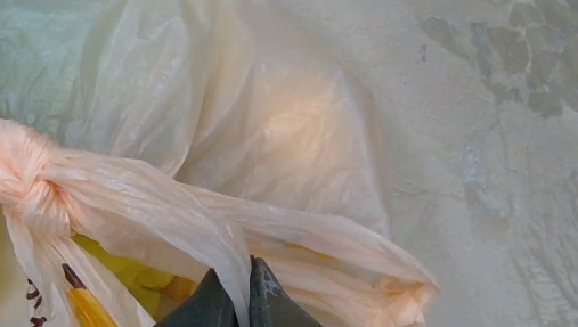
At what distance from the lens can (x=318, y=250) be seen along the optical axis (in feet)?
0.495

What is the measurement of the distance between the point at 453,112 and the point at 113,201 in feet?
0.715

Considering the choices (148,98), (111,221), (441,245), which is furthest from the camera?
(441,245)

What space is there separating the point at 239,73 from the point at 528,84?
7.05 inches

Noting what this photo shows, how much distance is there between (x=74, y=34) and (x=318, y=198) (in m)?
0.116

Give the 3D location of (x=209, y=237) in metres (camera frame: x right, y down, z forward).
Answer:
(-0.020, 0.018, 0.119)

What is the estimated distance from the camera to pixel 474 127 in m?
0.287

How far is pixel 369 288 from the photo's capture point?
164 millimetres

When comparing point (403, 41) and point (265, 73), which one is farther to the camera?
point (403, 41)

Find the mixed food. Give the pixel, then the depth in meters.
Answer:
(19,7), 0.188 meters

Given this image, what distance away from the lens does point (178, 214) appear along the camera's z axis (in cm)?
12.1

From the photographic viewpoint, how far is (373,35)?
0.289 m

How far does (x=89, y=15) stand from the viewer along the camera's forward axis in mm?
191

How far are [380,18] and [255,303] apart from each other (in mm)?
227

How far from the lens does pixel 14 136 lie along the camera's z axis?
0.411 feet

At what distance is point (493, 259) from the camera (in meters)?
0.280

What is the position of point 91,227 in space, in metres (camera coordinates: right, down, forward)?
(-0.053, 0.017, 0.128)

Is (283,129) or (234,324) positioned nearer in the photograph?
(234,324)
